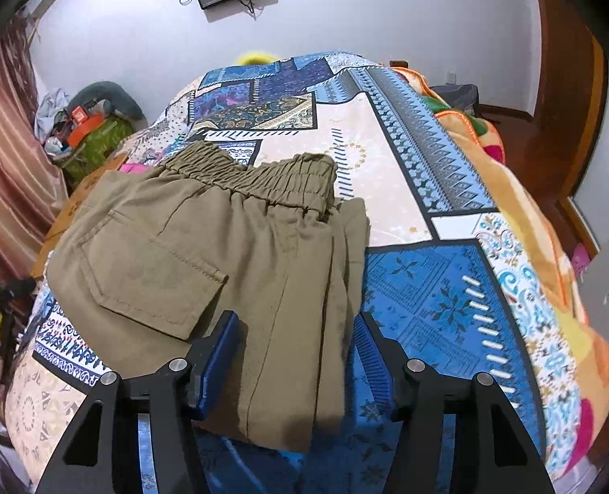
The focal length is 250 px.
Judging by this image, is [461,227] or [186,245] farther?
[461,227]

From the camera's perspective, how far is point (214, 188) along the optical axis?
168 millimetres

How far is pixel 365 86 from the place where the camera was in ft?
1.151

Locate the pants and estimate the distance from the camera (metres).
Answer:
(230,248), 0.138 metres

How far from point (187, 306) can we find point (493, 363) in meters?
0.176

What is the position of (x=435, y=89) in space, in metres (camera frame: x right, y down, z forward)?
(0.785, -0.940, 1.098)

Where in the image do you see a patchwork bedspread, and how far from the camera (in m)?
[434, 295], 0.144 m

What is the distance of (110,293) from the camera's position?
0.109 metres

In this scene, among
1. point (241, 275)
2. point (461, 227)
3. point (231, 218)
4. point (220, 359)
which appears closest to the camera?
point (220, 359)

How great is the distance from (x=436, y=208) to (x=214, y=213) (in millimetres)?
181

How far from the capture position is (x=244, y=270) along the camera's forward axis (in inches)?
5.18

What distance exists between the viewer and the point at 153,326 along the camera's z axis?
0.106 meters

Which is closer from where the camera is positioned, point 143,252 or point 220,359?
point 220,359

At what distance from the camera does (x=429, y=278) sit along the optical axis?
0.154m

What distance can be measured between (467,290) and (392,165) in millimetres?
161

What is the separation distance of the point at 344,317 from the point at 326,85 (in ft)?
1.555

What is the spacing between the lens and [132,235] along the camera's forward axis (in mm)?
132

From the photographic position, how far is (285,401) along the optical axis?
8.9 cm

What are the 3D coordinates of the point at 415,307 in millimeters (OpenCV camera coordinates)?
(71, 38, 143)
